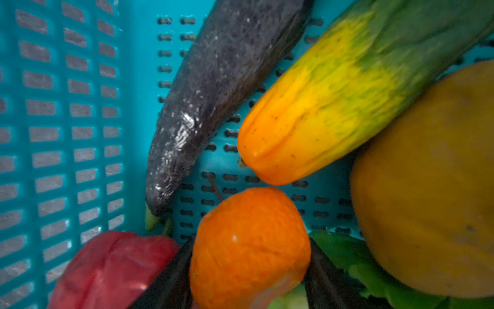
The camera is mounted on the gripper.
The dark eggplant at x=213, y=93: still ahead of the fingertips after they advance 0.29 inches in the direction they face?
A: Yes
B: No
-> A
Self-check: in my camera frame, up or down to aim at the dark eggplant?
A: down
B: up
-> B
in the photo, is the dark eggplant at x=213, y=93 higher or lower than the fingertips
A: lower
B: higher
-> B
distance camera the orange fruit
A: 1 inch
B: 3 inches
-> B
